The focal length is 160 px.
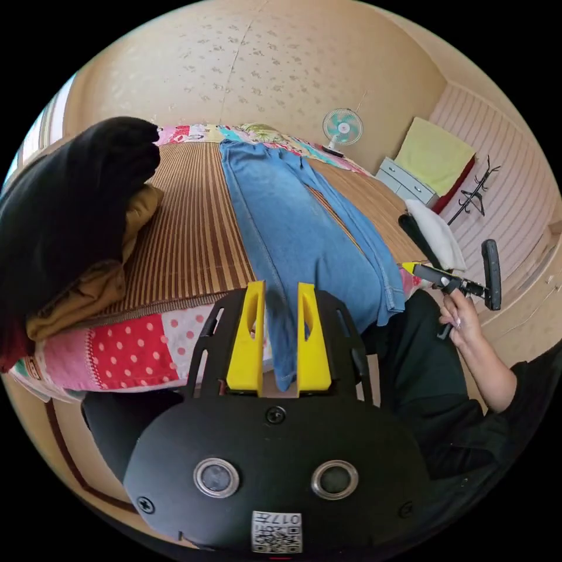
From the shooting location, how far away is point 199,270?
0.34 m

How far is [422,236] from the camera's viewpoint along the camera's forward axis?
31.90 inches

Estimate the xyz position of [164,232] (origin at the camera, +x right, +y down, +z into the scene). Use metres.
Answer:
(-0.329, -0.148, 0.367)

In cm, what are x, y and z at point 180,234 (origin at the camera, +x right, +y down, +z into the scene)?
(-28.0, -14.1, 37.9)

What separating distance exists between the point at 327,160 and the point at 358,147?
1783 mm

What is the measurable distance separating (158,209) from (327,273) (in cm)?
56.9

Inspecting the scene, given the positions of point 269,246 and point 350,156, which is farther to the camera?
point 350,156

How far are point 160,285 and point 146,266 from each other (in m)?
0.07

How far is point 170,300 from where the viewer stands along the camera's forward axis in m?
0.28

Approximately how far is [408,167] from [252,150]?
3.48 metres

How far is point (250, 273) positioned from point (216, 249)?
0.11 m

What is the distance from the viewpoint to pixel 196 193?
50.6cm

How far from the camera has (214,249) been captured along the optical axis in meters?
0.38

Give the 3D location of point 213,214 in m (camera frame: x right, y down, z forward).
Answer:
(-0.220, -0.224, 0.456)

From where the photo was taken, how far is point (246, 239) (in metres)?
0.42

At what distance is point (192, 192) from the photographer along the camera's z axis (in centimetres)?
50.5

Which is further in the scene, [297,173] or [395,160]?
[395,160]

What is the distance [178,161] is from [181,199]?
52.2cm

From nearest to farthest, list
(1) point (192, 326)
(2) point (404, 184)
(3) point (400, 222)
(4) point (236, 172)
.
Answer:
(1) point (192, 326) < (4) point (236, 172) < (3) point (400, 222) < (2) point (404, 184)

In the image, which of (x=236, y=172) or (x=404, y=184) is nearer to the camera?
(x=236, y=172)

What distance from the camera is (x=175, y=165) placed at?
63.8cm

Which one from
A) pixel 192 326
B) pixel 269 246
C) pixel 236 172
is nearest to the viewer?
pixel 192 326

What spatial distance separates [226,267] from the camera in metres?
0.36
